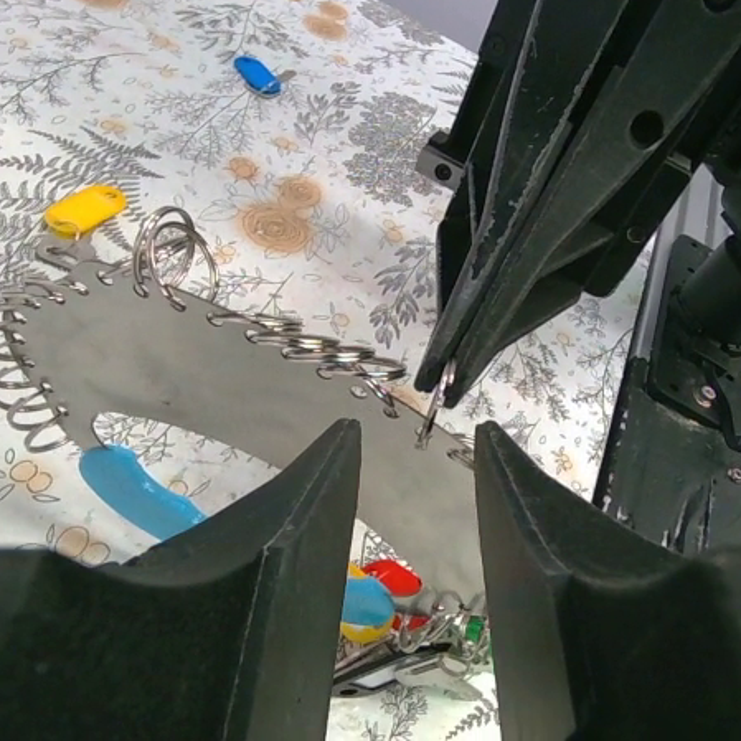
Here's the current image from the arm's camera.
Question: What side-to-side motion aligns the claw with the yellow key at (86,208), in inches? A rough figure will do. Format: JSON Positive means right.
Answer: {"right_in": -7}

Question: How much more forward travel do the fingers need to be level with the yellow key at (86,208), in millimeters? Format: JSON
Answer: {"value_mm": 195}

